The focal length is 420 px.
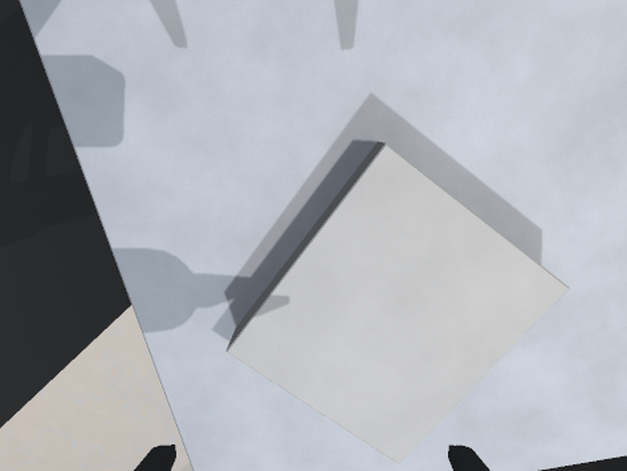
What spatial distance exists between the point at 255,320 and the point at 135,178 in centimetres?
11.0

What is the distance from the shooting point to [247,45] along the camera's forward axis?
0.23 m

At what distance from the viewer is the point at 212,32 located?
23.0cm

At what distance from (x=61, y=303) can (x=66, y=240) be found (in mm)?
119

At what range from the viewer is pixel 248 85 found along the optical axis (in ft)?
0.78

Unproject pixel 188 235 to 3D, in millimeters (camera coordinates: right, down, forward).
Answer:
(-77, 0, 258)

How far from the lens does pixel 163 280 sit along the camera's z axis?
0.27 meters

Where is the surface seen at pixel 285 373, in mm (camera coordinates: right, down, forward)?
(-16, 81, 245)

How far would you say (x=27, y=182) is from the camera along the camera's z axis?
27.54 inches

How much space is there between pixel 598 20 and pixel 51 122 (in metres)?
0.87

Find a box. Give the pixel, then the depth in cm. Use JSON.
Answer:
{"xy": [393, 305], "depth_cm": 23.4}

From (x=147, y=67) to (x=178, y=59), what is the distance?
1.8cm

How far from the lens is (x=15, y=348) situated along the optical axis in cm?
60.0

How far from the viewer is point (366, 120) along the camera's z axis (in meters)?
0.24

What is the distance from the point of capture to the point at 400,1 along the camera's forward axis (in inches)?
8.86
